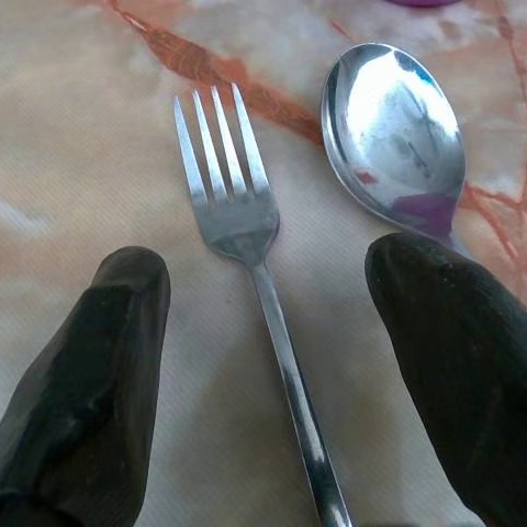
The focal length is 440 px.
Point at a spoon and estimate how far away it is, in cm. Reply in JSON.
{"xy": [393, 126], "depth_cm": 12.7}
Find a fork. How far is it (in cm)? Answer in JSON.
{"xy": [245, 225], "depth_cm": 12.5}
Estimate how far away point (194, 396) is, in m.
0.108
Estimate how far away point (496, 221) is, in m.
0.128
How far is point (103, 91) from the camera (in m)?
0.154
